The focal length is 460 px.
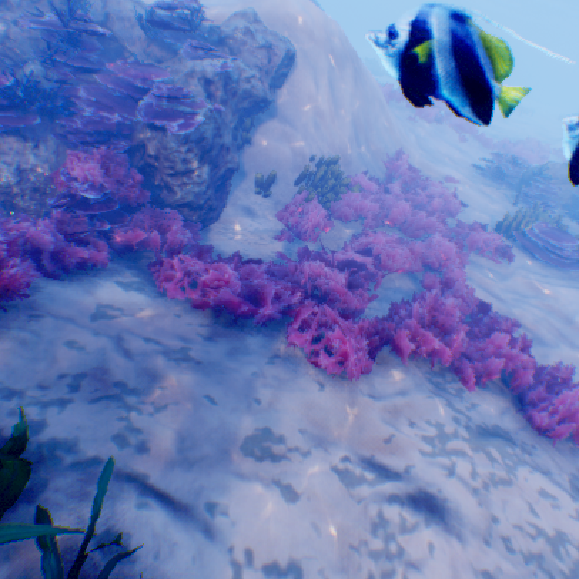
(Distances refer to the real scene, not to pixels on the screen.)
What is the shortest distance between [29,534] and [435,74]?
2.78 m

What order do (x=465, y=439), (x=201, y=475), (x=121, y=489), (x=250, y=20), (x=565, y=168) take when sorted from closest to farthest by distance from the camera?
1. (x=121, y=489)
2. (x=201, y=475)
3. (x=465, y=439)
4. (x=250, y=20)
5. (x=565, y=168)

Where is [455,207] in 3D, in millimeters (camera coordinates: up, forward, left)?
(2275, 11945, -4555)

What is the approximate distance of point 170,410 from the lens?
13.1 feet

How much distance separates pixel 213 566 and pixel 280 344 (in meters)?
2.49

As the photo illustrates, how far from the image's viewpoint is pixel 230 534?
11.2 ft

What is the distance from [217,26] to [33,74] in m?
4.72

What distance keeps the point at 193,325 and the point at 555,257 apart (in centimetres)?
953

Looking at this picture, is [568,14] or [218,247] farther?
[568,14]

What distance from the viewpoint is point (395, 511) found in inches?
158

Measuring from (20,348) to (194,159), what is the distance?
4.11 metres

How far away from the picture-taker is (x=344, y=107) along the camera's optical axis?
37.3 ft

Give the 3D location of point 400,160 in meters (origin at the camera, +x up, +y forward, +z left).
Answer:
(3.82, 12.76, -3.26)

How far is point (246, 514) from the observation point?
356cm

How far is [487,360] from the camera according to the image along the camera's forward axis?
5946 mm

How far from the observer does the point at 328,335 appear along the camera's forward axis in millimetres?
5148

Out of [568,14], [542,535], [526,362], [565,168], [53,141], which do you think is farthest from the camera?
[568,14]

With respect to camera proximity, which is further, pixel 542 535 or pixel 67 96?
pixel 67 96

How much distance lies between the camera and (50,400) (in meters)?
3.64

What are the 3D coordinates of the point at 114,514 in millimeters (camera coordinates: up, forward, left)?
(-1380, 3192, 1082)

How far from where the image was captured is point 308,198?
9443 mm

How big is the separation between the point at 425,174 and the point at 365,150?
9.77ft

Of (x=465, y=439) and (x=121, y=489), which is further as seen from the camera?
(x=465, y=439)
